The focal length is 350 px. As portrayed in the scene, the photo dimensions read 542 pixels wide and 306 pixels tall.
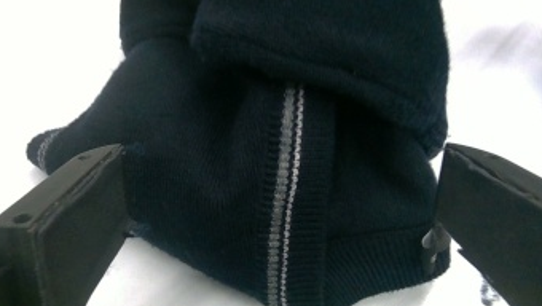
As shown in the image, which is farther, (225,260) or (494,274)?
(225,260)

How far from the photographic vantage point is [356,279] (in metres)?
0.14

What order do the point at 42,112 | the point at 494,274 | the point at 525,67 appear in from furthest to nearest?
the point at 525,67 → the point at 42,112 → the point at 494,274

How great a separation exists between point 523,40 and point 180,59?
33.1 cm

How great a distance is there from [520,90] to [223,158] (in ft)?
0.86

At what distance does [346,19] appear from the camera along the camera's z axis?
113 millimetres

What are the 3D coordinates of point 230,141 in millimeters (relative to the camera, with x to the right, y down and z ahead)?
(-16, -5, 132)

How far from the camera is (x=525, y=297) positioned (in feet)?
0.24

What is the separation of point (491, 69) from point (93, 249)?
0.32m

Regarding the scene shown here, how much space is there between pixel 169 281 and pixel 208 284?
16mm

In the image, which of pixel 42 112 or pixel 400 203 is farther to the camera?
pixel 42 112

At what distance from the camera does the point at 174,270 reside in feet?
0.49

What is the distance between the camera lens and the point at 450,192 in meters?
0.10

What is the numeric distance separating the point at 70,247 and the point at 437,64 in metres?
0.12

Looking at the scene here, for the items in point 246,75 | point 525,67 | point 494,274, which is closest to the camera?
point 494,274

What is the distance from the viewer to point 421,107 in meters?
0.13

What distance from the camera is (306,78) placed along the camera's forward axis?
11.6 cm

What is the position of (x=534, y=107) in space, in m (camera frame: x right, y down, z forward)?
(0.196, -0.034, 0.270)

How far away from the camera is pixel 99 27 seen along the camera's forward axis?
23.6 centimetres

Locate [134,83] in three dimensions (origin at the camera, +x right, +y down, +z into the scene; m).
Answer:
(-0.058, -0.030, 0.143)

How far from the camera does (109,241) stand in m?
0.08

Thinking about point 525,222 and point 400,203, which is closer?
point 525,222

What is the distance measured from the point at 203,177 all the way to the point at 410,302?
0.11 meters
